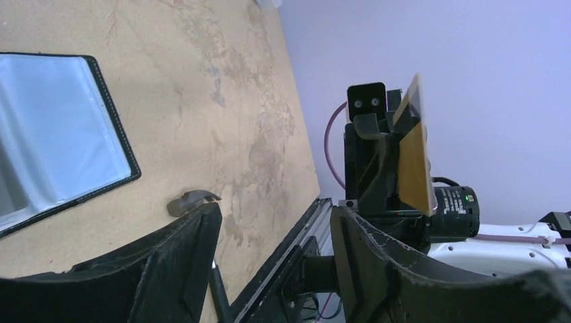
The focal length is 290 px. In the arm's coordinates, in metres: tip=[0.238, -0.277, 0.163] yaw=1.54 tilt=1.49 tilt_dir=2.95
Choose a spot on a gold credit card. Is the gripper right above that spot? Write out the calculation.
Gold credit card: pixel (415, 183)
Spot straight below the gripper: (87, 246)
Error right in the image ≈ 0.043 m
Error up in the image ≈ 0.021 m
Image right, in the arm's axes = (cos(yaw), sin(yaw)) = (cos(1.54), sin(1.54)) = (0.031, 1.000)
Image up, in the arm's axes = (-sin(yaw), cos(yaw)) = (-1.000, 0.031)
Move = error right * image right + error up * image up = 0.043 * (0.031, 1.000) + 0.021 * (-1.000, 0.031) = (-0.020, 0.044) m
Goal = tip + move = (0.238, -0.277) + (-0.020, 0.044) = (0.218, -0.233) m
Length of the move = sqrt((-0.020)^2 + 0.044^2) = 0.048 m
Lined up (within 0.02 m)? 0.048 >= 0.02, so no
